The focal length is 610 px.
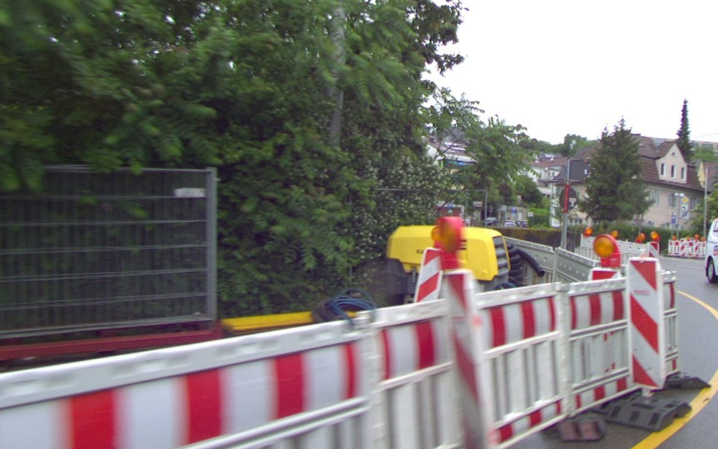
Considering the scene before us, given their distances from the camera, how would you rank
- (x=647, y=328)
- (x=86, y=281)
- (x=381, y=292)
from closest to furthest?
(x=86, y=281) < (x=381, y=292) < (x=647, y=328)

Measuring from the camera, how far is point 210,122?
864cm

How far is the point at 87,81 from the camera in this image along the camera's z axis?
252 inches

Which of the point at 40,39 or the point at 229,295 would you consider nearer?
the point at 40,39

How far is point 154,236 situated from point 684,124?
80386mm

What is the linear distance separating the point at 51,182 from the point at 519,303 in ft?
24.4

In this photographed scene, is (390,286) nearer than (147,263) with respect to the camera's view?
No

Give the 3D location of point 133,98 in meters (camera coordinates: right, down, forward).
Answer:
(-2.81, -1.52, 7.81)

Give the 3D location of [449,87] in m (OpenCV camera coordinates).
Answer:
(1.73, -2.51, 11.55)

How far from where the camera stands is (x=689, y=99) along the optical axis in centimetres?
7442

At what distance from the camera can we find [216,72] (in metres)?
7.41

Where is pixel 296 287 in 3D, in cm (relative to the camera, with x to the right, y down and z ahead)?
(-93, 92, 936)

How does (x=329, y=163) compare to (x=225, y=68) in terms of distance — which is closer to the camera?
(x=225, y=68)

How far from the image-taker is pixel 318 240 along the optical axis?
31.1ft

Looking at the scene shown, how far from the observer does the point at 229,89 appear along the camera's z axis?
7.68 metres

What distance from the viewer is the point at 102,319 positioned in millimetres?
7721

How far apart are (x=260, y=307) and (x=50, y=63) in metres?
4.10

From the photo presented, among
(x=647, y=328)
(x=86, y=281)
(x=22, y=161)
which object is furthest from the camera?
(x=647, y=328)

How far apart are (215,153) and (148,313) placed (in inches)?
87.2

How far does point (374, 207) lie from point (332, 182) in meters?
1.26

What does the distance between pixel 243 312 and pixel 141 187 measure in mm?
2186

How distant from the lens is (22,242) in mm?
7263

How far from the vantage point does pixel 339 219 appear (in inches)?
403
